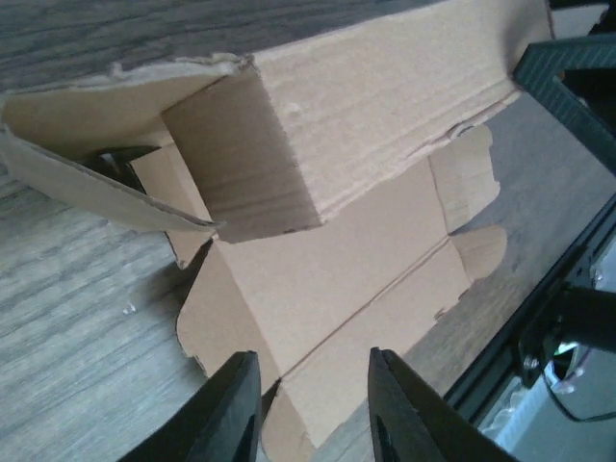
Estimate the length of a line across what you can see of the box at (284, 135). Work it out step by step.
Actual span ≈ 4.7 cm
Endpoints: (267, 50), (304, 228)
Span in pixels = √((304 - 267)² + (228 - 50)²) = 182 px
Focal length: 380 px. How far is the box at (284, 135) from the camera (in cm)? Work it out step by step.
Distance from the camera = focal length × actual span / span in pixels = 380 × 4.7 / 182 = 9.8 cm
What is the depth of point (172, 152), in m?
0.17
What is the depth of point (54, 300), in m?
0.15
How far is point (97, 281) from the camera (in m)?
0.16
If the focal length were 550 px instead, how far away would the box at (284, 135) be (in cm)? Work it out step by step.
Distance from the camera = focal length × actual span / span in pixels = 550 × 4.7 / 182 = 14.2 cm
